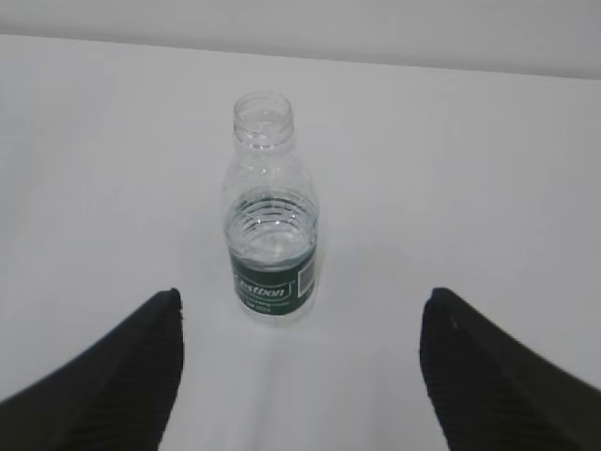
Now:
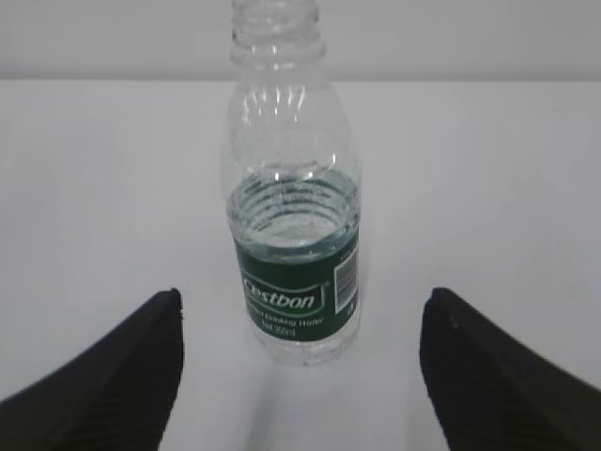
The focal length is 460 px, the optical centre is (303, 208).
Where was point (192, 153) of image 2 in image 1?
[180, 136]
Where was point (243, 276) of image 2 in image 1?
[234, 272]
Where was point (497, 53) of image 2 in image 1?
[449, 45]
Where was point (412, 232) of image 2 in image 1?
[360, 221]
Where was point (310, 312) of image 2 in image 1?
[281, 298]
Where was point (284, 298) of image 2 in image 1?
[263, 290]
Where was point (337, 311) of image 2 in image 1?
[299, 296]
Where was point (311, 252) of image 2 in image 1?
[283, 264]
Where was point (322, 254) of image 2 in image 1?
[291, 265]
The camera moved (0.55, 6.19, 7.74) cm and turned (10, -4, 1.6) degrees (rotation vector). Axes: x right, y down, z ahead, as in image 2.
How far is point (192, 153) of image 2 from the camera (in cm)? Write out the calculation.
Match in image 1: (180, 136)
Lens distortion: small
Corrected for the turn = (180, 136) rotated by (-10, 4, -1.6) degrees = (214, 220)
Disparity in y = 220 - 153 = 67 px
Pixels from centre = 220 - 208 = 12 px
Depth = (focal length * move down - pixels from centre * move ahead) / disparity = (460 * 6.19 - 12 * 7.74) / 67 = (2847.4 - 92.88) / 67 = 2754.52 / 67 = 41.1 cm
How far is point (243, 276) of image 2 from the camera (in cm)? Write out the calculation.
Match in image 1: (234, 272)
Lens distortion: small
Corrected for the turn = (234, 272) rotated by (-10, 4, -1.6) degrees = (267, 357)
Disparity in y = 357 - 276 = 81 px
Pixels from centre = 357 - 208 = 149 px
Depth = (focal length * move down - pixels from centre * move ahead) / disparity = (460 * 6.19 - 149 * 7.74) / 81 = (2847.4 - 1153.26) / 81 = 1694.14 / 81 = 20.9 cm
